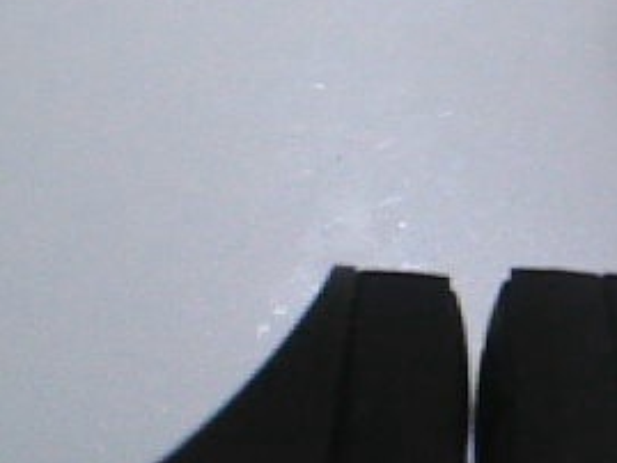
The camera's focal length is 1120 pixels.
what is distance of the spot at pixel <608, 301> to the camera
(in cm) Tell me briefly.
About 10.9 cm from the camera.
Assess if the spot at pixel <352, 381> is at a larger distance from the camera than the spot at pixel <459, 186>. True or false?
False.
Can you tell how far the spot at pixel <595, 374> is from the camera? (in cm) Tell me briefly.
About 9.7 cm.
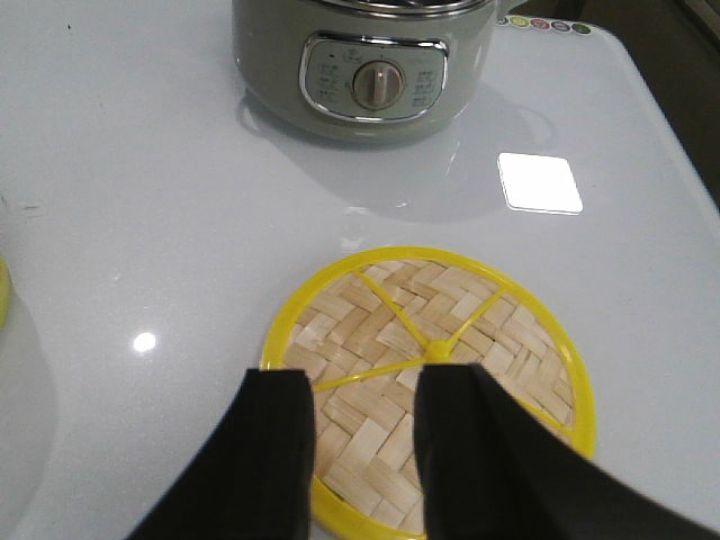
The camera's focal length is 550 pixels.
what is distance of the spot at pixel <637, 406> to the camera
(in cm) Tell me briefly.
About 38.9 cm from the camera.
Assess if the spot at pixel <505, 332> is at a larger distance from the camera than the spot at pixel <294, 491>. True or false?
True.
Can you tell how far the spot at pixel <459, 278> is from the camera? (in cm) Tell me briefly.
About 41.2 cm.
